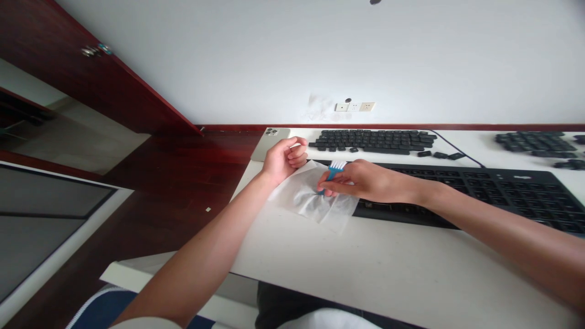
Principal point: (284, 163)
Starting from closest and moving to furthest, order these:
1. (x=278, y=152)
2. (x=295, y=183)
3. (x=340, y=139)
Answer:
(x=278, y=152), (x=295, y=183), (x=340, y=139)

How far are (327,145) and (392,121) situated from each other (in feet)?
3.75

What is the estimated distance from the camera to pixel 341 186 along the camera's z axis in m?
0.22

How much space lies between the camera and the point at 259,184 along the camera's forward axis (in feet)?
0.89

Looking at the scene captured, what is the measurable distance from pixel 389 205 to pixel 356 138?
0.21 meters

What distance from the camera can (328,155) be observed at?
351 mm

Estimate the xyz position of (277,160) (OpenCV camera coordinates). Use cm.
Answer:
(-1.3, -0.8, 27.0)

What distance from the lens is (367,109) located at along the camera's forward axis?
1067mm

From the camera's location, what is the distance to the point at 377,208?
25.6cm

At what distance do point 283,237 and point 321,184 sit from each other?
0.469ft

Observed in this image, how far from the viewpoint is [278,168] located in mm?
277

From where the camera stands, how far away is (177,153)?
1626 mm

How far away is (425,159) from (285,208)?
33.0cm

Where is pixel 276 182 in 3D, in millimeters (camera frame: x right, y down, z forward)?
(-17, 49, 290)

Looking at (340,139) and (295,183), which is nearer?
(295,183)

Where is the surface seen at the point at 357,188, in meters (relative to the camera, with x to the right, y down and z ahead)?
(0.106, 0.048, 0.206)

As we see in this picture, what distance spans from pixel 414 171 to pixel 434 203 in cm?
14.2

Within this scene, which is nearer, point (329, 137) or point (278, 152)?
point (278, 152)

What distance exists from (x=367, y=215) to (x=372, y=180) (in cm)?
10.9

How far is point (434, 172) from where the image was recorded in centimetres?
27.3

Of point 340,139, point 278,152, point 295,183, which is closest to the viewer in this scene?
point 278,152

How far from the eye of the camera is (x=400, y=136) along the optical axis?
348 millimetres

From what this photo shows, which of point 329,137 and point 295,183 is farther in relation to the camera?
point 329,137
